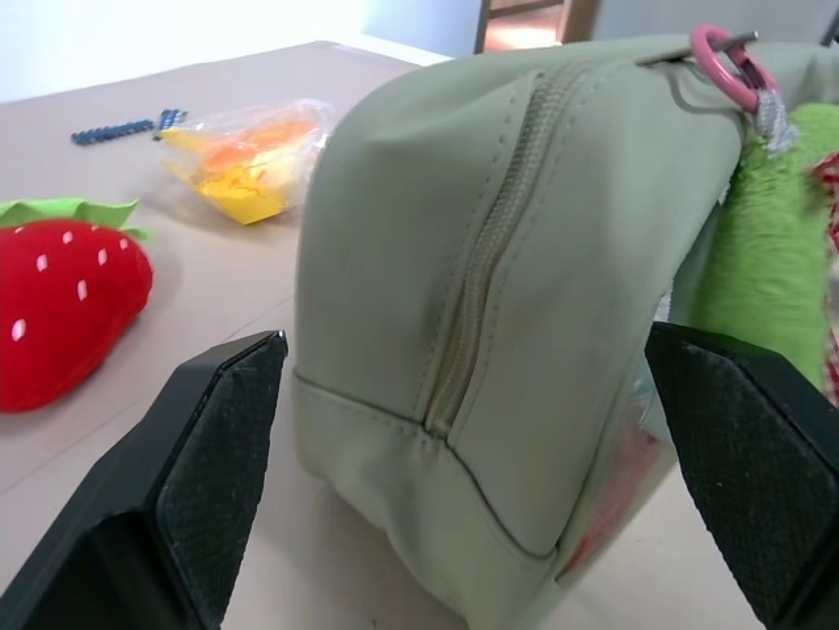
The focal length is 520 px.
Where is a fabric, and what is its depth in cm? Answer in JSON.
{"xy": [74, 276], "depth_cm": 21.2}
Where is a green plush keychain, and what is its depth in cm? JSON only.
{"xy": [764, 276], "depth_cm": 8.9}
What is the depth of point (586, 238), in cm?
8.5
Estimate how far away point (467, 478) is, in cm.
11.7
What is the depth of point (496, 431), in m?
0.108
